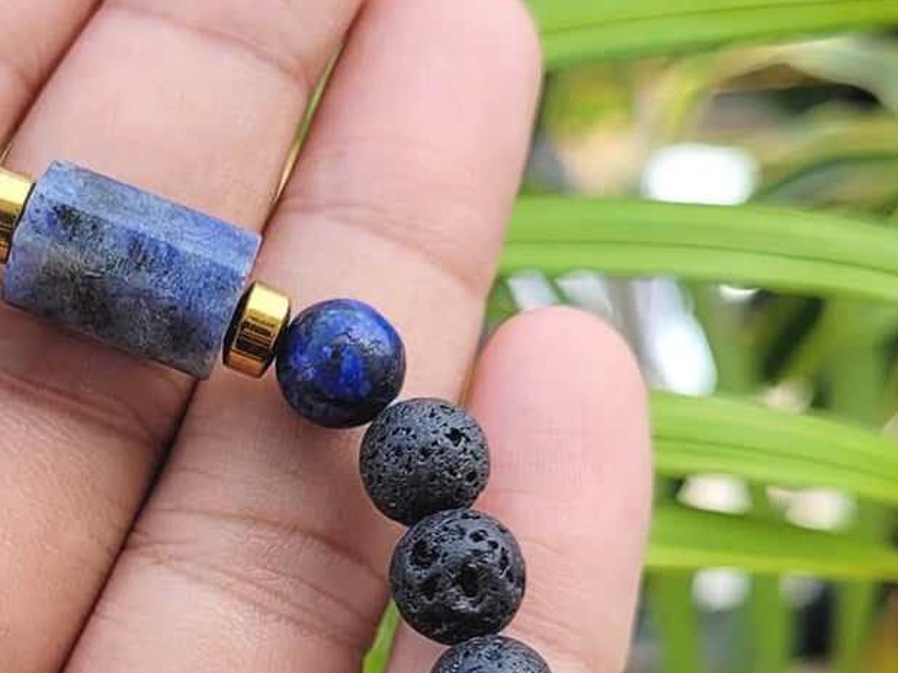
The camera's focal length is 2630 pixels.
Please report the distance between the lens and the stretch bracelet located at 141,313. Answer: Close to 7 inches.
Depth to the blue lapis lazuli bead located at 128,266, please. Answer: 6 inches, roughly.
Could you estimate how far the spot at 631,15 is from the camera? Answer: 6 inches, roughly.
